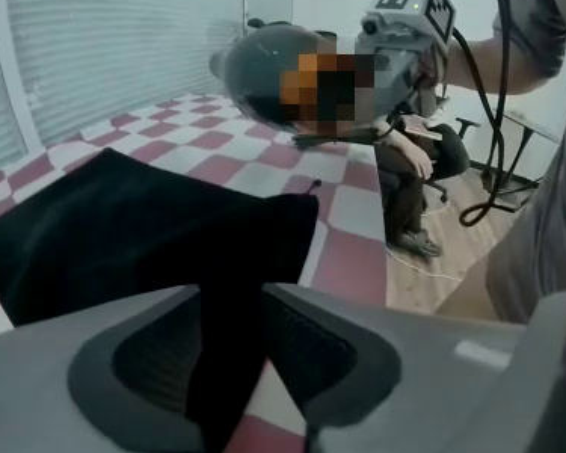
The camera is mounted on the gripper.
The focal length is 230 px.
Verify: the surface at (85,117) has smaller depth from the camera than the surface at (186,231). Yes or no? No
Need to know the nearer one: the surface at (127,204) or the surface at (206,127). surface at (127,204)
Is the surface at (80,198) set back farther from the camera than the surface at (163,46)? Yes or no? No
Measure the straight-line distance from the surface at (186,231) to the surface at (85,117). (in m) 0.453
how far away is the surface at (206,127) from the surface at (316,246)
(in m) 0.353
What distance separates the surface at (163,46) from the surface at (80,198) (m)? 0.579
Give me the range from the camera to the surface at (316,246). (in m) 0.225
